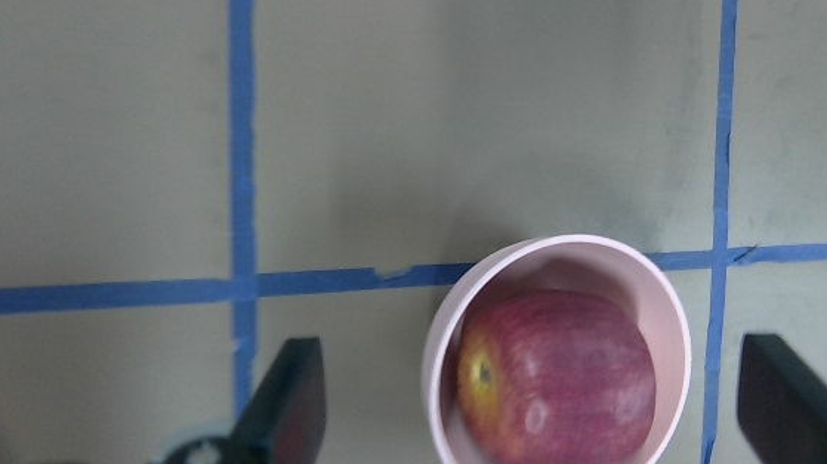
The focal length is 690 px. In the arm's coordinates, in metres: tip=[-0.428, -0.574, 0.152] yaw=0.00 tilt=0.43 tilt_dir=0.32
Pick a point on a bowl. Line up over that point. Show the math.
Bowl: pixel (580, 263)
Spot straight below the gripper: (375, 255)
Error right in the picture ~ 0.086 m
Error up in the picture ~ -0.007 m
Picture right, in the arm's axes = (cos(yaw), sin(yaw)) = (cos(0.00), sin(0.00)) = (1.000, 0.000)
Picture up, in the arm's axes = (-sin(yaw), cos(yaw)) = (0.000, 1.000)
Move = error right * picture right + error up * picture up = 0.086 * (1.000, 0.000) + (-0.007) * (0.000, 1.000) = (0.086, -0.007) m
New position = tip + move = (-0.428, -0.574) + (0.086, -0.007) = (-0.342, -0.581) m
Length of the move = sqrt(0.086**2 + (-0.007)**2) = 0.086 m
Lined up already (within 0.02 m)? 0.086 >= 0.02, so no
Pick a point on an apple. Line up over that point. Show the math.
Apple: pixel (554, 361)
Spot straight below the gripper: (375, 255)
Error right in the picture ~ 0.054 m
Error up in the picture ~ -0.036 m
Picture right, in the arm's axes = (cos(yaw), sin(yaw)) = (cos(0.00), sin(0.00)) = (1.000, 0.000)
Picture up, in the arm's axes = (-sin(yaw), cos(yaw)) = (0.000, 1.000)
Move = error right * picture right + error up * picture up = 0.054 * (1.000, 0.000) + (-0.036) * (0.000, 1.000) = (0.054, -0.036) m
New position = tip + move = (-0.428, -0.574) + (0.054, -0.036) = (-0.374, -0.610) m
Length of the move = sqrt(0.054**2 + (-0.036)**2) = 0.065 m
Lined up already (within 0.02 m)? 0.065 >= 0.02, so no
